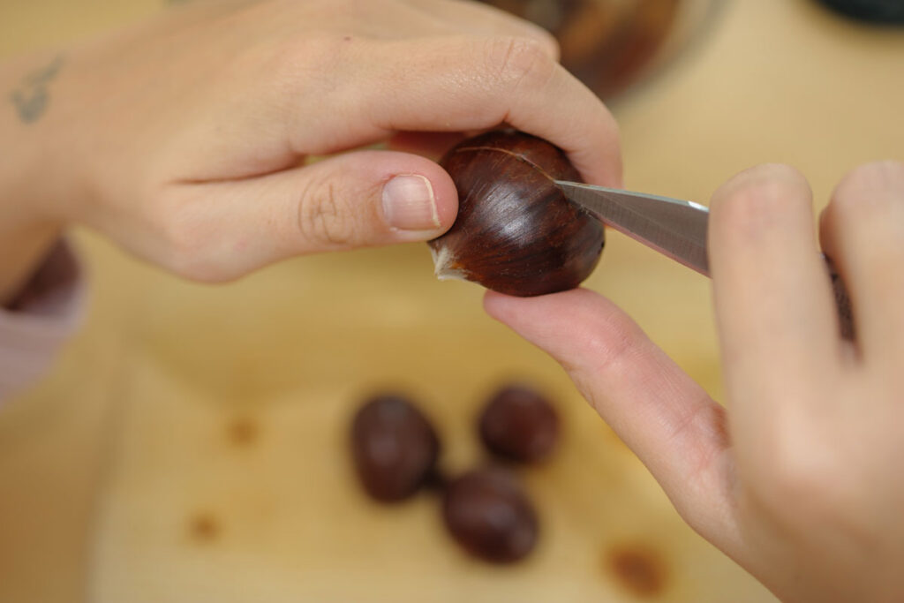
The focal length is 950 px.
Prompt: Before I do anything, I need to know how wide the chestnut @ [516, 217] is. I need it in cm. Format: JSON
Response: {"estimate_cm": 3.4}

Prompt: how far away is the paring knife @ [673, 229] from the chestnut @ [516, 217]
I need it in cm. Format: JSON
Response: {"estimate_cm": 3.0}

